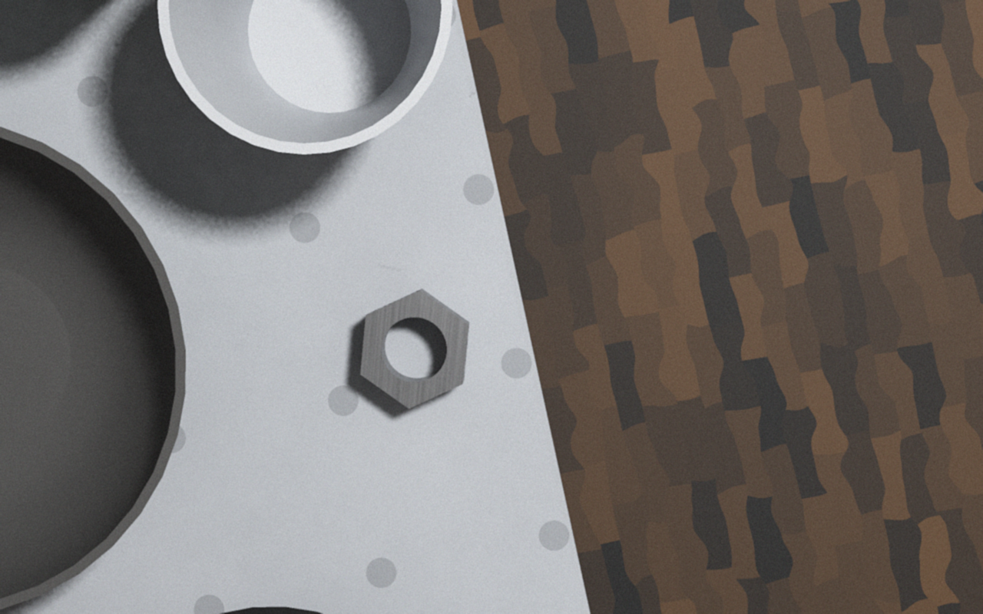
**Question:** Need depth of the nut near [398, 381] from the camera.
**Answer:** roughly 26.4in

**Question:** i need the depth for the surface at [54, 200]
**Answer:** roughly 26.1in

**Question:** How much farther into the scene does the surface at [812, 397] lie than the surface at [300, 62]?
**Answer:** roughly 30.6in

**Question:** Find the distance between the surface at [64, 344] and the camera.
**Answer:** roughly 26.9in

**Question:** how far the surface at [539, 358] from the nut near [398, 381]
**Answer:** roughly 31.1in

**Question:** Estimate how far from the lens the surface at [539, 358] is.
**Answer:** roughly 57.4in

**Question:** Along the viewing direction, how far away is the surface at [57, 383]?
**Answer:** roughly 26.9in

